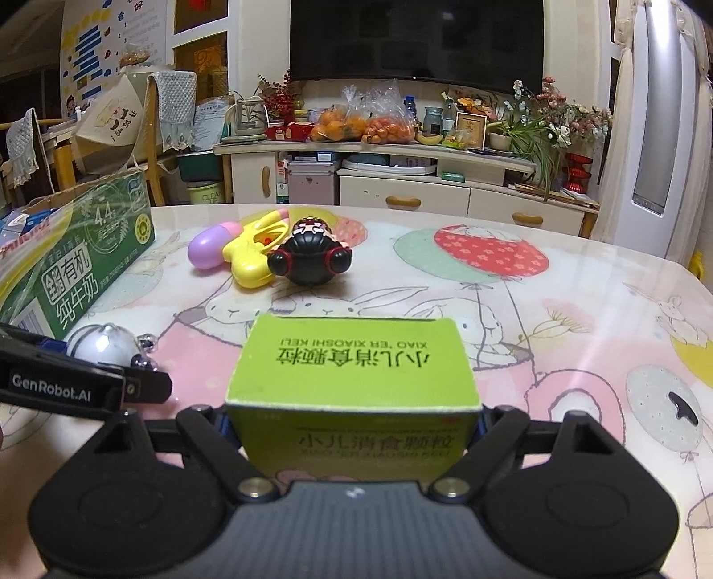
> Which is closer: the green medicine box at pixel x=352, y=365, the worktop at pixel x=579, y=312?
green medicine box
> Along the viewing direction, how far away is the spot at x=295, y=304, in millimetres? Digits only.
255
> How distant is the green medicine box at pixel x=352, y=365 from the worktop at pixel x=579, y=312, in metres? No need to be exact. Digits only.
0.25
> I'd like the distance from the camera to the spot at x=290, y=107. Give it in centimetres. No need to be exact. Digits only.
130
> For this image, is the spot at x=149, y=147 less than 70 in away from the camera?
Yes
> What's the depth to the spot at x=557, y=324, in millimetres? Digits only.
236
